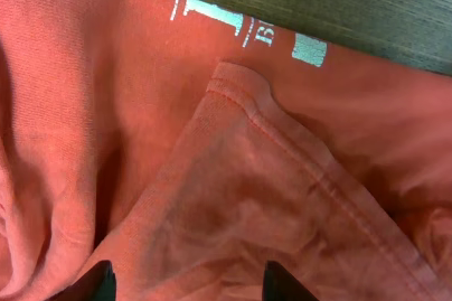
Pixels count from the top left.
Is it a move to the right to line the TCP up with the red cloth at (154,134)? Format: JSON
=> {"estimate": false}
How far ahead of your fingertips is the red cloth, counting only the way the gripper faces (cm)? Format: JSON
=> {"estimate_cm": 6.8}
In the wrist camera, up or down from the end effector centerline, how far is the red cloth (cm)? Format: JSON Count up as positive.
=> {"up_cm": 1.1}
